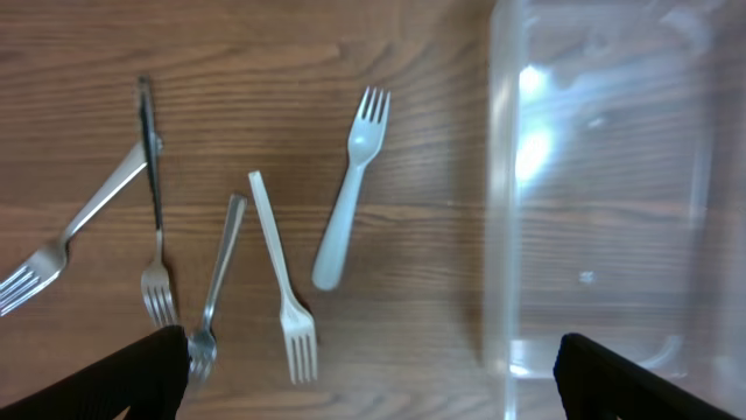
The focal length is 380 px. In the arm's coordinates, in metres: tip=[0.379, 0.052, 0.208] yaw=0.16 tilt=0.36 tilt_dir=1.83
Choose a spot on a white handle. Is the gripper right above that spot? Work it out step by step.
White handle: at (332, 250)
Where the gripper would land: (383, 229)
Offset right in the image ≈ -0.040 m
Offset up in the image ≈ -0.018 m
Image right, in the arm's axes = (cos(yaw), sin(yaw)) = (cos(0.16), sin(0.16)) = (0.987, 0.159)
Image up, in the arm's axes = (-sin(yaw), cos(yaw)) = (-0.159, 0.987)
Move = offset right × image right + offset up × image up = -0.040 × (0.987, 0.159) + (-0.018) × (-0.159, 0.987) = (-0.037, -0.024) m
New position = tip + move = (0.379, 0.052) + (-0.037, -0.024) = (0.342, 0.028) m
Distance to move = √((-0.037)² + (-0.024)²) = 0.044 m
Lined up (within 0.02 m)? 0.044 ≥ 0.02, so no
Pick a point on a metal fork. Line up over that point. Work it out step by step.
Metal fork: at (40, 270)
Where the gripper would land: (383, 229)
Offset right in the image ≈ -0.290 m
Offset up in the image ≈ -0.040 m
Image right, in the arm's axes = (cos(yaw), sin(yaw)) = (cos(0.16), sin(0.16)) = (0.987, 0.159)
Image up, in the arm's axes = (-sin(yaw), cos(yaw)) = (-0.159, 0.987)
Move = offset right × image right + offset up × image up = -0.290 × (0.987, 0.159) + (-0.040) × (-0.159, 0.987) = (-0.280, -0.086) m
New position = tip + move = (0.379, 0.052) + (-0.280, -0.086) = (0.099, -0.034) m
Distance to move = √((-0.280)² + (-0.086)²) = 0.293 m
Lined up before moving (within 0.02 m)? 0.293 ≥ 0.02, so no
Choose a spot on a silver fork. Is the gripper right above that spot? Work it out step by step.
Silver fork: at (203, 344)
Where the gripper would land: (383, 229)
Offset right in the image ≈ -0.151 m
Offset up in the image ≈ -0.102 m
Image right, in the arm's axes = (cos(yaw), sin(yaw)) = (cos(0.16), sin(0.16)) = (0.987, 0.159)
Image up, in the arm's axes = (-sin(yaw), cos(yaw)) = (-0.159, 0.987)
Move = offset right × image right + offset up × image up = -0.151 × (0.987, 0.159) + (-0.102) × (-0.159, 0.987) = (-0.133, -0.125) m
New position = tip + move = (0.379, 0.052) + (-0.133, -0.125) = (0.246, -0.073) m
Distance to move = √((-0.133)² + (-0.125)²) = 0.183 m
Lined up (within 0.02 m)? 0.183 ≥ 0.02, so no
